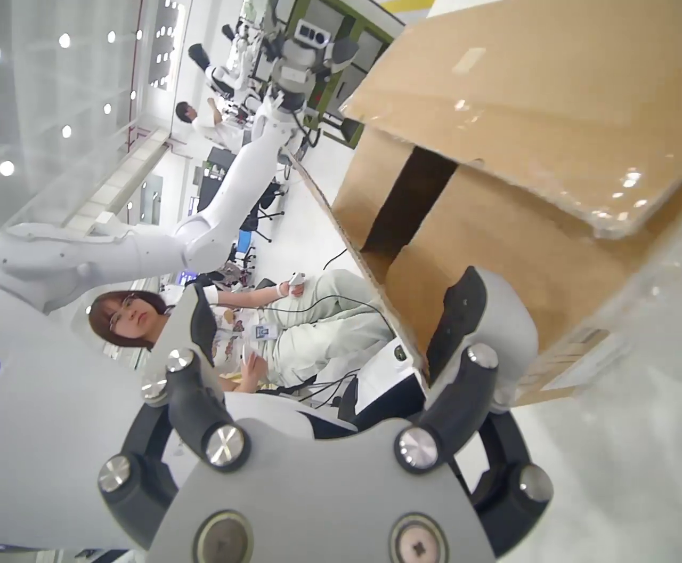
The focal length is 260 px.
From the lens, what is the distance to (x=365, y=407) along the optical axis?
0.788 m

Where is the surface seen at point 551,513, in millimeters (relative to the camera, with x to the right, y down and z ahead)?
(213, 231, 205)

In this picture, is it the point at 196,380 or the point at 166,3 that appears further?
the point at 166,3

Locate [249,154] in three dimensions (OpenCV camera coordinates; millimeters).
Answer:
(-162, -234, 504)

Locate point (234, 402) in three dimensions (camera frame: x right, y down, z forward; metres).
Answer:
(-0.158, 0.218, 0.415)

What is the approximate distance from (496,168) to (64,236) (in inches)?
22.96

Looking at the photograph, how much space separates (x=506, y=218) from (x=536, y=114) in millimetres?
50

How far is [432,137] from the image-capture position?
153 mm

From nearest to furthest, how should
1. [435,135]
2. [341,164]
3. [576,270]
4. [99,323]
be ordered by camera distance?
[576,270] → [435,135] → [99,323] → [341,164]

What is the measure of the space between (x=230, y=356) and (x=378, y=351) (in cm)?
61.3

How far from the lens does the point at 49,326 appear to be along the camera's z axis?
30.4cm

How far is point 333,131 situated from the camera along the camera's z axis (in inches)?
67.93

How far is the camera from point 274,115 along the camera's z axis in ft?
1.552

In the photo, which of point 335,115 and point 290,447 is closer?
point 290,447

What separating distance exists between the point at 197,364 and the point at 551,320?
14.5 centimetres

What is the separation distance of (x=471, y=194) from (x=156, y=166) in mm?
6847

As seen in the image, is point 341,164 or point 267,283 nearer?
point 267,283

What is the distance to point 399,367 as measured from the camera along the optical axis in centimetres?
73.6

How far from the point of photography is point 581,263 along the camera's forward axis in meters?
0.100

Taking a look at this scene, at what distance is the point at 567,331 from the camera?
101 millimetres

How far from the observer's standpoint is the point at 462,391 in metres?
0.065

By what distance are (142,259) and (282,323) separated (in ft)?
2.208

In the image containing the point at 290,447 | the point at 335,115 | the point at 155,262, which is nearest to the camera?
the point at 290,447
